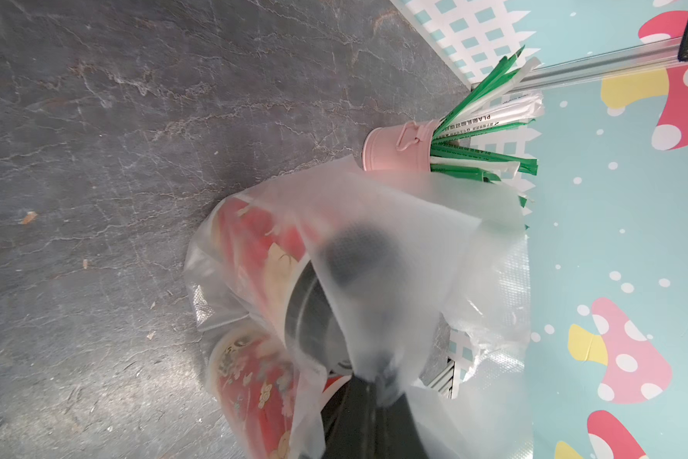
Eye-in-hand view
I want to know the distance between the gripper fingertips and the pink straw pot seen at (397, 145). -> Roughly 0.290 metres
